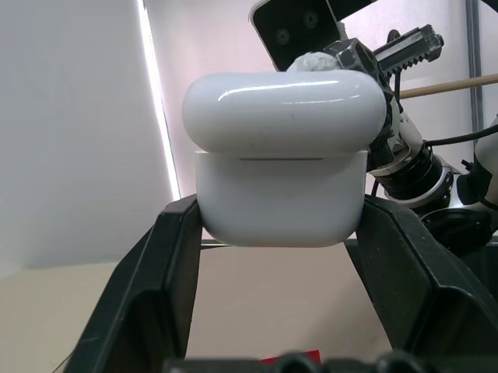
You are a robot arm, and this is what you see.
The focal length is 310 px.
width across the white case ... 48 mm
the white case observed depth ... 85 mm
